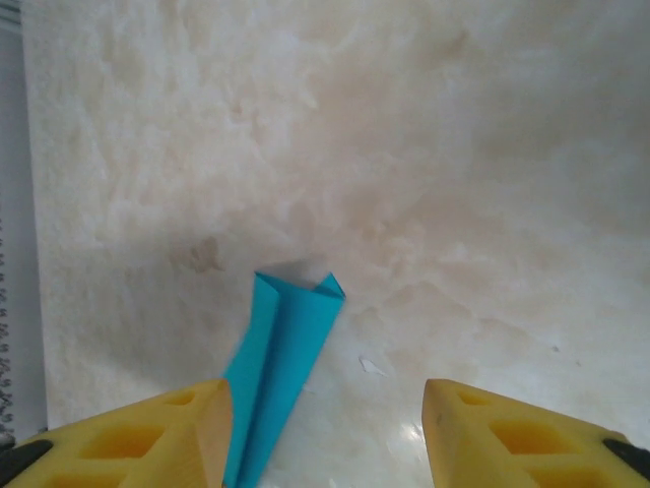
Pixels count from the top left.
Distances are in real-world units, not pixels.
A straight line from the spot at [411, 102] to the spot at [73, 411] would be 613 millimeters long.
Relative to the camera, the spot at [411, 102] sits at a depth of 181 millimeters.
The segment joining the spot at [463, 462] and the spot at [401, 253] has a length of 125 millimeters.
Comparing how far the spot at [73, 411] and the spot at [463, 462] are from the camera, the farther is the spot at [73, 411].
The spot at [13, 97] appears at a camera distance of 683 millimeters.
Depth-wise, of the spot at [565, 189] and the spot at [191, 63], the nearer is the spot at [565, 189].
